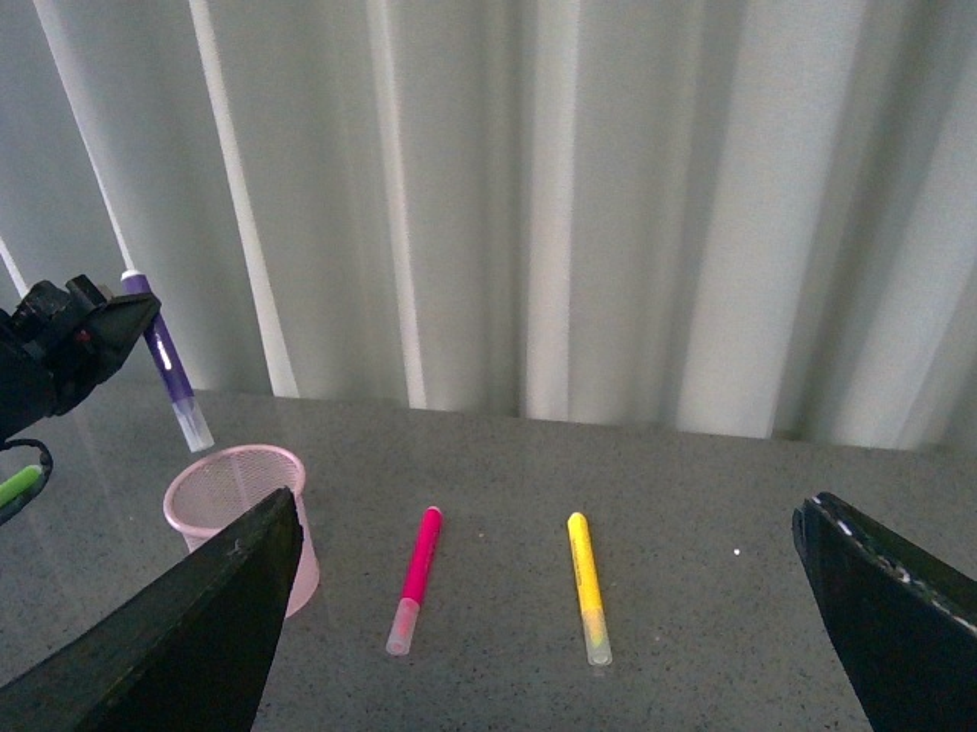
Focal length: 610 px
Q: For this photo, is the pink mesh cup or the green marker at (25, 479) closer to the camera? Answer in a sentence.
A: The nearer one is the pink mesh cup.
